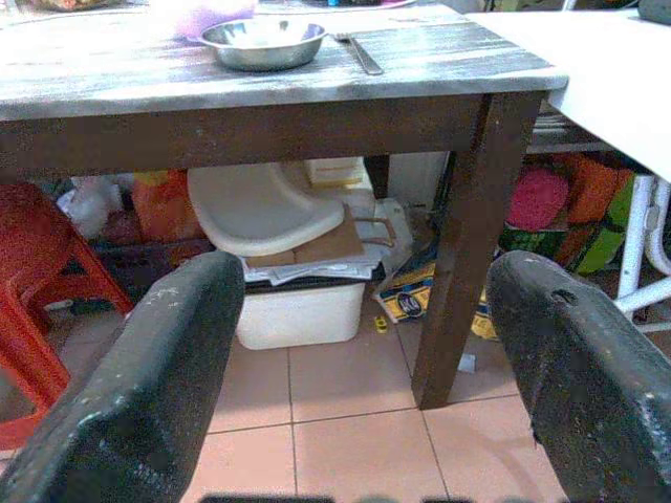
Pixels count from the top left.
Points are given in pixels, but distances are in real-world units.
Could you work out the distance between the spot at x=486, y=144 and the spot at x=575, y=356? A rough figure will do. approximately 489 millimeters
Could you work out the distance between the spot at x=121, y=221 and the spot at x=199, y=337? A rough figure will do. approximately 1070 millimeters
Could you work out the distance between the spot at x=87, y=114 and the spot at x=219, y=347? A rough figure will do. approximately 415 millimeters
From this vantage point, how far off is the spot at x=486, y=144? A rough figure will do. approximately 511 millimeters
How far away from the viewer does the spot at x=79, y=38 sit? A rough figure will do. approximately 575 millimeters
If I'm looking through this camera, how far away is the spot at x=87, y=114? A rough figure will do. approximately 407 millimeters
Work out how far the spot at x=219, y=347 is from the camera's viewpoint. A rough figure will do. approximately 86 millimeters
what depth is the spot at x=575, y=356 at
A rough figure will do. approximately 67 millimeters
